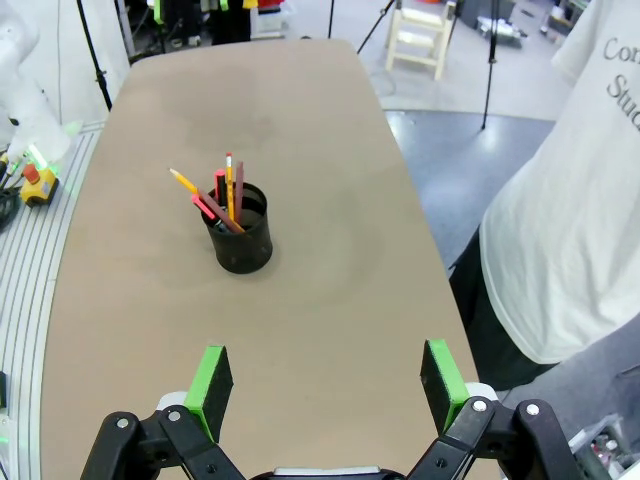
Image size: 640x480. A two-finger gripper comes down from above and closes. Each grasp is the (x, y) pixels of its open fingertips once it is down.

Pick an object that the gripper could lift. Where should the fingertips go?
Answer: [[189, 218], [243, 203]]

